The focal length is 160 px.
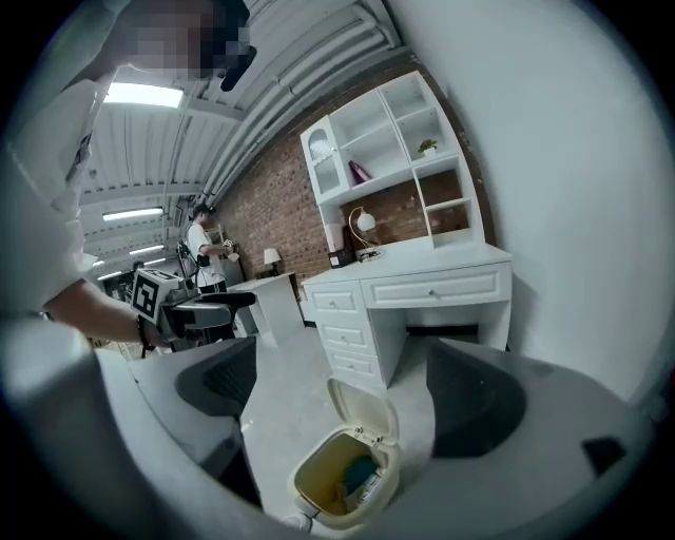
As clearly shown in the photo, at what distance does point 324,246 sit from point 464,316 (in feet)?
4.560

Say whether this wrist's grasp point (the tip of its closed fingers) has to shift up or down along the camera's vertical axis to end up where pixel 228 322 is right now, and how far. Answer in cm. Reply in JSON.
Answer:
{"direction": "down", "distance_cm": 2.4}

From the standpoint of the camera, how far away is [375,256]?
1.112 metres

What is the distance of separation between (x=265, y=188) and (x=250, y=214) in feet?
1.712

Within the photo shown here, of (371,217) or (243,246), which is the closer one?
(371,217)

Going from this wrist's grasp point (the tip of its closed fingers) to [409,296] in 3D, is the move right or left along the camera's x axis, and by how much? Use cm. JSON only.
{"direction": "right", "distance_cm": 27.5}

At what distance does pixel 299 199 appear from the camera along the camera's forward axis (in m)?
1.610

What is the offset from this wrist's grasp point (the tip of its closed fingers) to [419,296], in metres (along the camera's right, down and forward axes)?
(0.307, 0.076, 0.485)

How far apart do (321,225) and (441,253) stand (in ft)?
3.765

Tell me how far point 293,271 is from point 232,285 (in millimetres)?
1384

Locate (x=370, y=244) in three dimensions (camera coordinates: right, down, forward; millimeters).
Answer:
(228, -171, 1321)

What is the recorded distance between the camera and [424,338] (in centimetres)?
118.3

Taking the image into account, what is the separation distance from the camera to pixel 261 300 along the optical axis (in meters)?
1.491

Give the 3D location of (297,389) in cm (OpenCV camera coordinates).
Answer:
(-32.5, 89.3, 94.1)

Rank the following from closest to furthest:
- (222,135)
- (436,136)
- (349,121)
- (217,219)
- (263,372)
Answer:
1. (436,136)
2. (349,121)
3. (263,372)
4. (222,135)
5. (217,219)

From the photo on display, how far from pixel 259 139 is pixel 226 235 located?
199.2 centimetres

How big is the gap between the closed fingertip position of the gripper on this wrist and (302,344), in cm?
170.3

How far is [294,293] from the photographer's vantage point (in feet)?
6.383

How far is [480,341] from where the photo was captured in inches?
34.04

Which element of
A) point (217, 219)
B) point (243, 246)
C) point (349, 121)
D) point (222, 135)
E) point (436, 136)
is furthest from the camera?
point (217, 219)

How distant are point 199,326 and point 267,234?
6.785ft

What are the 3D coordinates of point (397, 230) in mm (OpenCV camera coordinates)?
(419, -267, 1200)

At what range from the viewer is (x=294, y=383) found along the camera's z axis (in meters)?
1.007

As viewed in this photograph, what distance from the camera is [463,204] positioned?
0.901m

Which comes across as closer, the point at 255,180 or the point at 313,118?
the point at 313,118

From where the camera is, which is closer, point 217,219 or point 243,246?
point 243,246

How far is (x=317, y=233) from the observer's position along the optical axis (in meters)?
1.592
